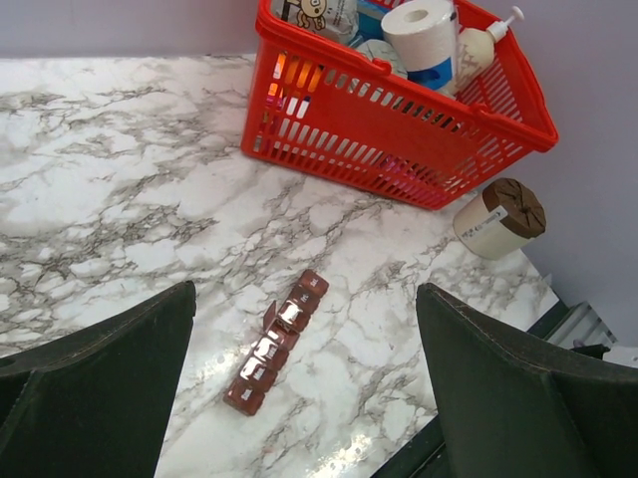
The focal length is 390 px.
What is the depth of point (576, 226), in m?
0.75
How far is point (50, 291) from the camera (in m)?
0.42
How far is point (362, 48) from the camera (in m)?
0.58
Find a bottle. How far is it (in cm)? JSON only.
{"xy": [477, 44], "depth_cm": 67.0}
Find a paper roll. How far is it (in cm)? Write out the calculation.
Pixel: (420, 27)
Edge pixels: (391, 44), (456, 44)
Apparent size = 456 - 391 = 65 px
True size ≈ 10.3 cm
Depth = focal length · true size / apparent size = 390 · 10.3 / 65 = 61.8 cm
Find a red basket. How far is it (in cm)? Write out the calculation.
Pixel: (335, 119)
Edge pixels: (251, 90), (556, 132)
Apparent size = √((556 - 251)² + (132 - 90)²) = 308 px
True size ≈ 43.3 cm
Depth = focal length · true size / apparent size = 390 · 43.3 / 308 = 54.8 cm
